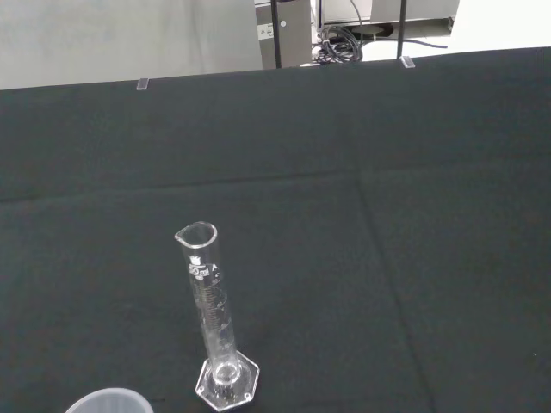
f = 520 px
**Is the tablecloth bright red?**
No, the cloth is black or very dark grey.

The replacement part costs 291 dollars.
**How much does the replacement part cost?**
The replacement part costs 291 dollars.

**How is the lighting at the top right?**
Very bright and overexposed.

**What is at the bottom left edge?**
It is the rounded top of a pale, translucent plastic object, only partly in view.

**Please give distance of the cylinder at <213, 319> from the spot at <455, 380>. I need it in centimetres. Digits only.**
24.4

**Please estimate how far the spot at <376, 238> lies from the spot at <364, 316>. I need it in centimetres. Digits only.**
12.0

